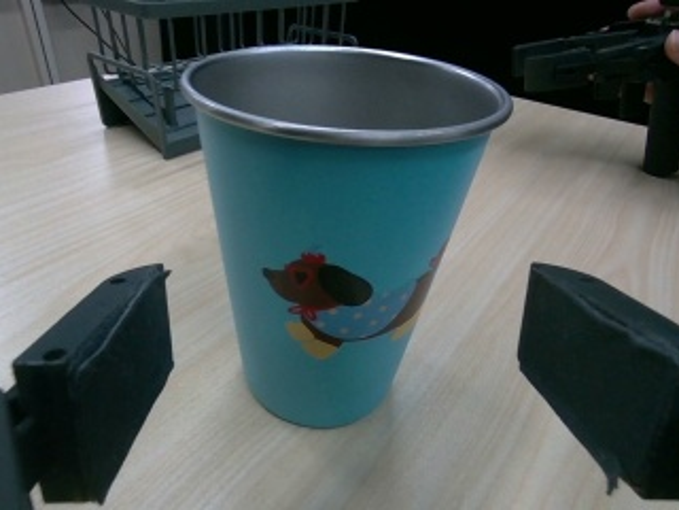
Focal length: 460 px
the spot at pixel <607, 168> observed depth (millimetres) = 394
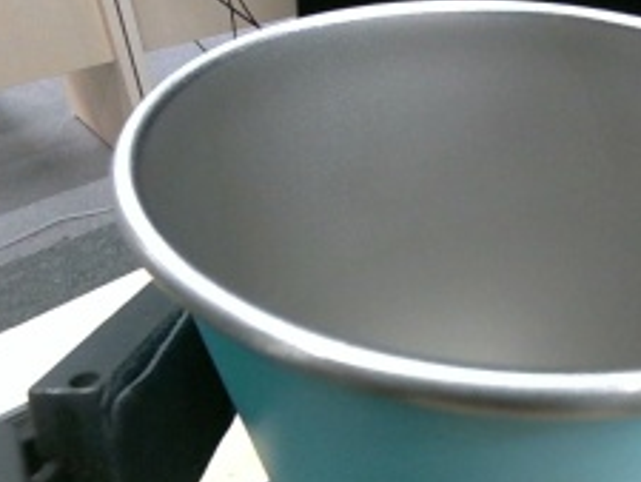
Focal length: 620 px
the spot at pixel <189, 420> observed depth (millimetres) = 85
